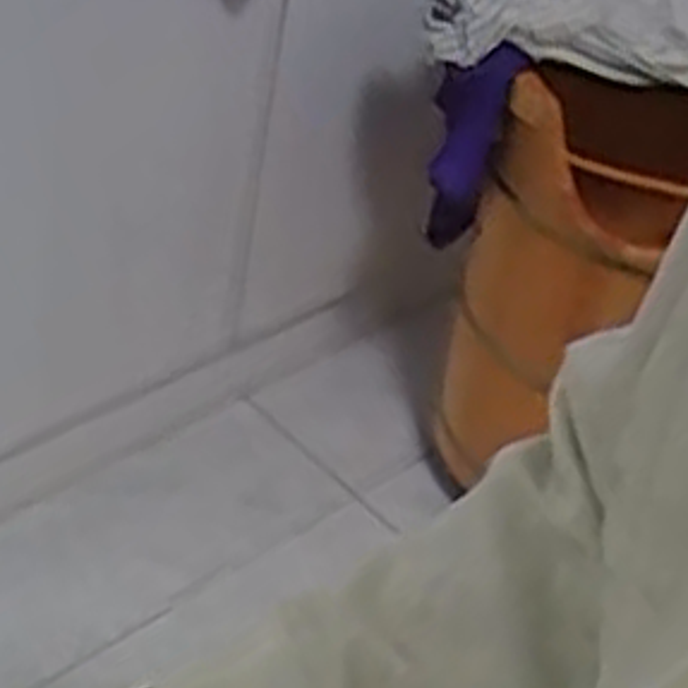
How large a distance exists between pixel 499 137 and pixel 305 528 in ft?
1.720

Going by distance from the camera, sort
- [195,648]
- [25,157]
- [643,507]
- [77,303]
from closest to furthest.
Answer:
1. [643,507]
2. [25,157]
3. [77,303]
4. [195,648]

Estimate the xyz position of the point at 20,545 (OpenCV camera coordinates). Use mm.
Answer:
(-324, 202, 1444)

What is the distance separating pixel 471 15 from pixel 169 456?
24.43 inches

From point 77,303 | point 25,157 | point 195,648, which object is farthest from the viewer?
point 195,648

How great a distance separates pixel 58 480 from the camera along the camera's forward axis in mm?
1482

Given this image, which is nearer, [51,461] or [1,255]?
[1,255]

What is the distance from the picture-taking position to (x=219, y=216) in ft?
4.461

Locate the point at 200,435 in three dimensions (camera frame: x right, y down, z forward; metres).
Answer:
(-0.156, 0.098, 1.569)

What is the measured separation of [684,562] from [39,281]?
103.1cm

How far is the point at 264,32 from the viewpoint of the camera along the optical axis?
3.844 ft

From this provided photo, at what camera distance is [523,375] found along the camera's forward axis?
4.618 ft

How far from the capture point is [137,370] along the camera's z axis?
1.469 metres

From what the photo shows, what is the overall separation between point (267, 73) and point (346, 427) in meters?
0.494

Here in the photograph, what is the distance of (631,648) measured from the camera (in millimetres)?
327

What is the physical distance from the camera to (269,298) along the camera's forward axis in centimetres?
152.1

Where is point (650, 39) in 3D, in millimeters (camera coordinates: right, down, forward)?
(246, -245, 1174)

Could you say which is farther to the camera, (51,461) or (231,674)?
(51,461)

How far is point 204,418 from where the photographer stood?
157.5 cm

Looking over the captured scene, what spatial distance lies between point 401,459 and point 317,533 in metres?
0.121

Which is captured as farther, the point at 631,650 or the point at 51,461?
the point at 51,461

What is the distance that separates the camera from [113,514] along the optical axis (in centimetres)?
150.0

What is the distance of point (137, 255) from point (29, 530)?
323 millimetres
